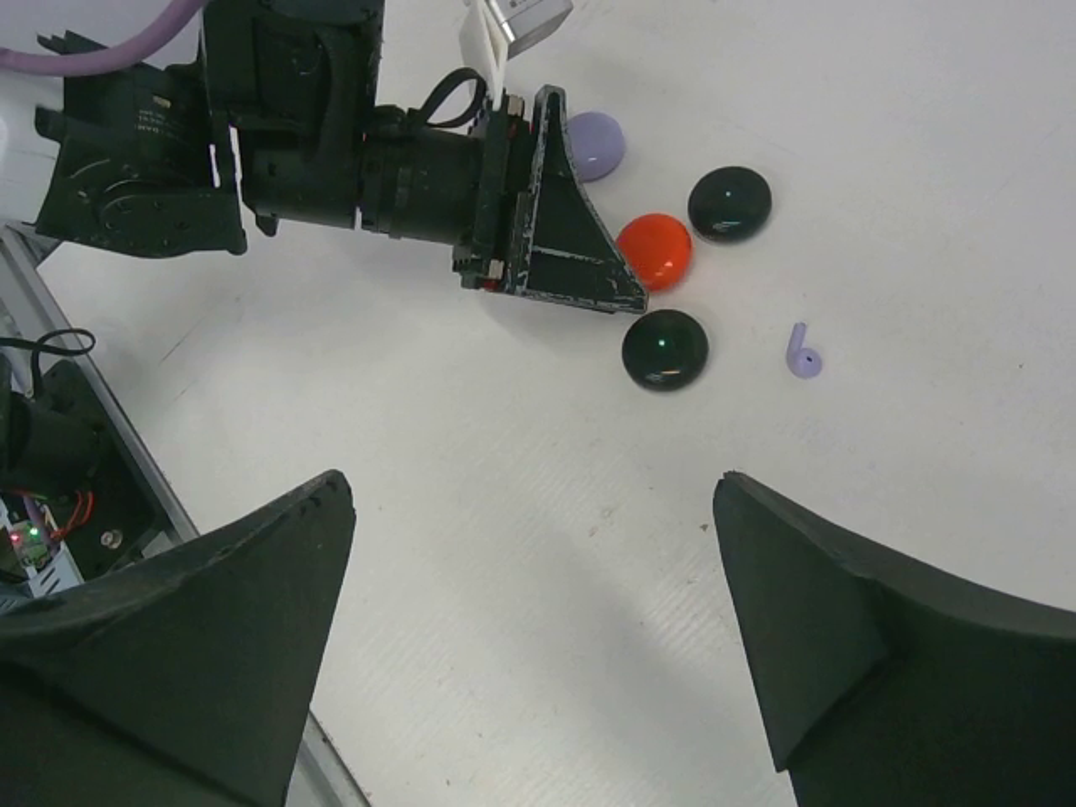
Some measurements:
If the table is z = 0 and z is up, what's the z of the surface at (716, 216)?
1.7 cm.
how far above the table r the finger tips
21.9 cm.
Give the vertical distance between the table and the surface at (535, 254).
9.2 cm.
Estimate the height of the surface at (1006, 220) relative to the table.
0.0 cm.
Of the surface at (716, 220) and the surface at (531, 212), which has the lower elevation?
The surface at (716, 220).
